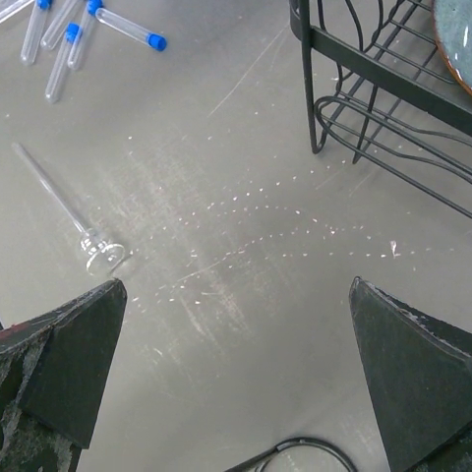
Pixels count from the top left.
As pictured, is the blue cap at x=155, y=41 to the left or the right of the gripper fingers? Left
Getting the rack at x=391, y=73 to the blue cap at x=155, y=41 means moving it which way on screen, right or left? Left
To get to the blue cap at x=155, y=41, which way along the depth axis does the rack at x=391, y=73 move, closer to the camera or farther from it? Farther
